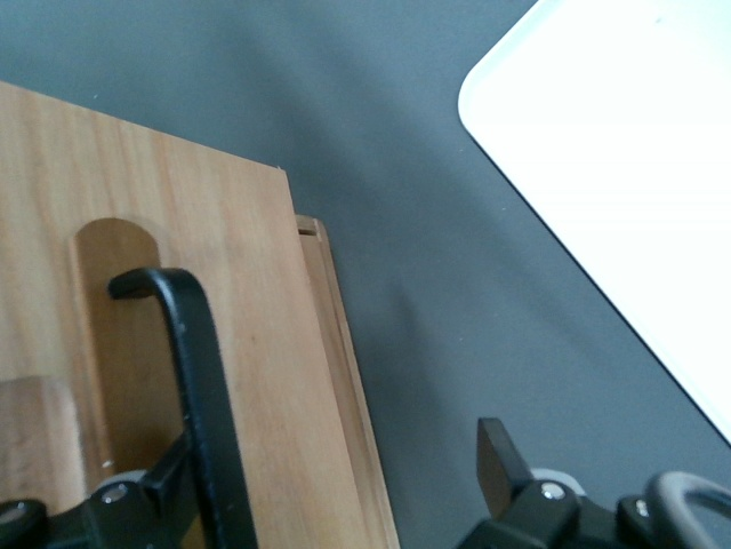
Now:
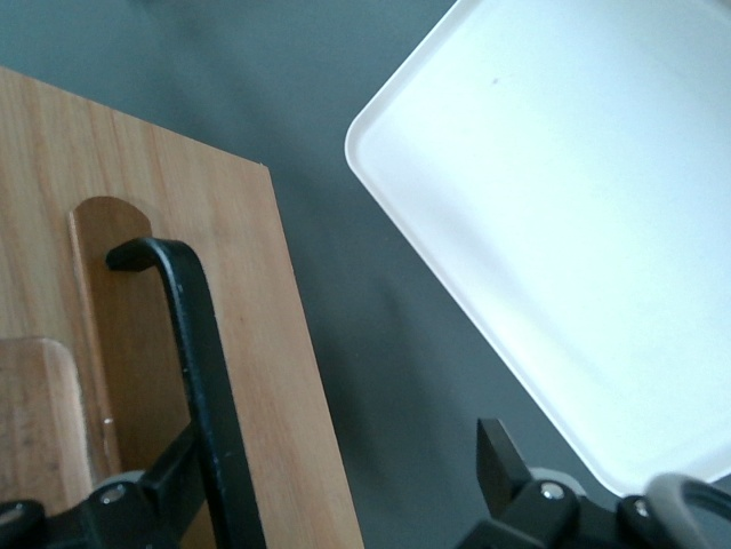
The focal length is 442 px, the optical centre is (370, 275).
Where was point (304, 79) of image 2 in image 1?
[410, 23]
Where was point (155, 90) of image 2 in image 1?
[229, 41]
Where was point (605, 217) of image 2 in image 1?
out of view
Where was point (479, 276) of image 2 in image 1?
[625, 253]
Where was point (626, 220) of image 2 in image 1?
out of view
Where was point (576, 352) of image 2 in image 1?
out of view
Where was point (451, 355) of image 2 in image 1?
[584, 343]
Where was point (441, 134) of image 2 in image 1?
[584, 86]
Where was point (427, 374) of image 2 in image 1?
[551, 364]
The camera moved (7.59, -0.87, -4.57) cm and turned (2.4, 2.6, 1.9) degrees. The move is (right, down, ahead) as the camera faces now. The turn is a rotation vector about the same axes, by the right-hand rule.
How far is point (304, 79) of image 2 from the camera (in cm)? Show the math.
Match in image 1: (410, 23)
Lens distortion: small
With the camera's turn undone = (410, 23) rotated by (-2.4, -2.6, -1.9) degrees = (381, 47)
Parallax in x = 381 - 304 = 77 px
Pixels from centre = 381 - 370 = 11 px
Depth = (focal length × move right - pixels from centre × move ahead) / parallax = (442 × 7.59 - 11 × (-4.57)) / 77 = (3354.78 - (-50.27)) / 77 = 3405.05 / 77 = 44.2 cm
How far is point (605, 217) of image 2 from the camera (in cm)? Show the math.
Match in image 1: out of view, so can't triangulate
Depth ≈ 32.0 cm
